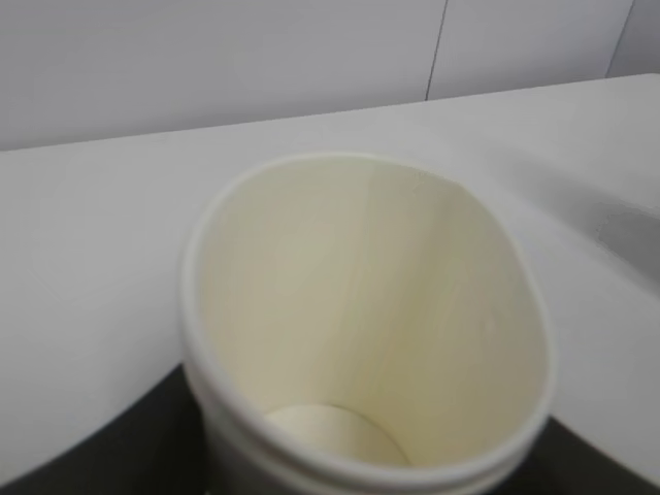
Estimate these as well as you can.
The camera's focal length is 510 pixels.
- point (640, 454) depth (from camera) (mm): 153
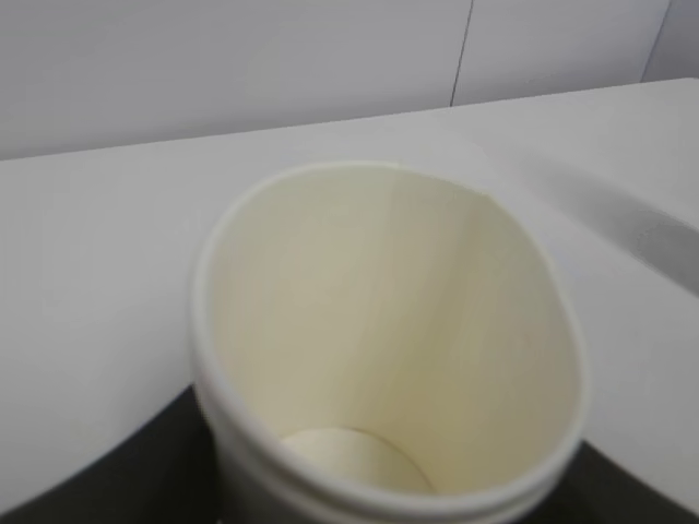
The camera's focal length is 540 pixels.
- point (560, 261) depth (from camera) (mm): 250
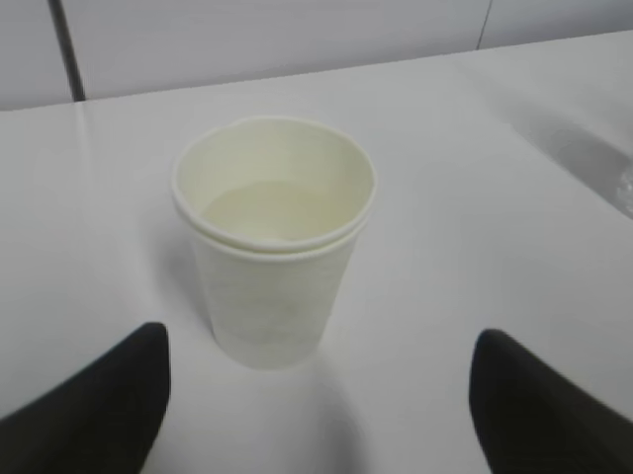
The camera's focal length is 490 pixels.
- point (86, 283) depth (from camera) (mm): 226
